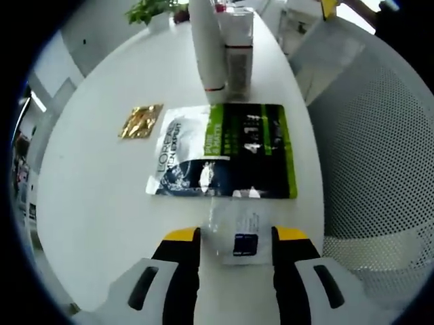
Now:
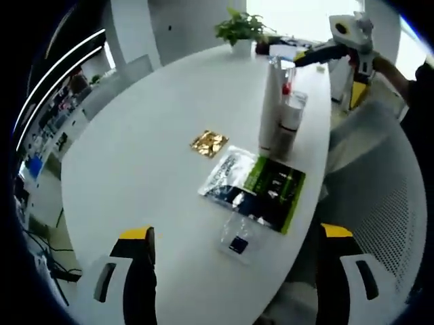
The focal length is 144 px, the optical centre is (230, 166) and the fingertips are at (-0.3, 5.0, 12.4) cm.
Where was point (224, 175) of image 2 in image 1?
[172, 150]
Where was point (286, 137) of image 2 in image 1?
[239, 58]
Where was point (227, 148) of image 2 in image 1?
[164, 115]
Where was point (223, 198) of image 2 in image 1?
[183, 184]
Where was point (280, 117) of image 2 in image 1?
[223, 39]
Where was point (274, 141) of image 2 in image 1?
[225, 71]
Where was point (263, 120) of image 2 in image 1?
[201, 53]
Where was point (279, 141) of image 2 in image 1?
[232, 68]
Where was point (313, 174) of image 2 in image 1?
[291, 101]
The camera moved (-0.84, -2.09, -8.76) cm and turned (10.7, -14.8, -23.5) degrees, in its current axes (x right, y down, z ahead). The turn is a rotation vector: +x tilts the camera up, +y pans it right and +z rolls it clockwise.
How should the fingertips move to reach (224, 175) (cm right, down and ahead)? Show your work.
Same point in image 1: (172, 150)
Lens distortion: too large to triangulate
Depth ≈ 25.6 cm
Right of the camera = (x − centre x) × depth / focal length = (224 − 230) × 25.6 / 144 = -1.1 cm
Down from the camera = (y − centre y) × depth / focal length = (175 − 166) × 25.6 / 144 = 1.6 cm
From the fingertips = (right, down, depth) − fingertips = (-1.1, 1.6, 25.6) − (-0.3, 5.0, 12.4) = (-0.8, -3.4, 13.2) cm
Between the fingers? no
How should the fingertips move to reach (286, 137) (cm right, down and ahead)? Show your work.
Same point in image 1: (239, 58)
Lens distortion: too large to triangulate
Depth ≈ 21.2 cm
Right of the camera ≈ 8.7 cm
Down from the camera ≈ -4.7 cm
From the fingertips = (right, down, depth) − fingertips = (8.7, -4.7, 21.2) − (-0.3, 5.0, 12.4) = (9.0, -9.7, 8.8) cm
Between the fingers? no
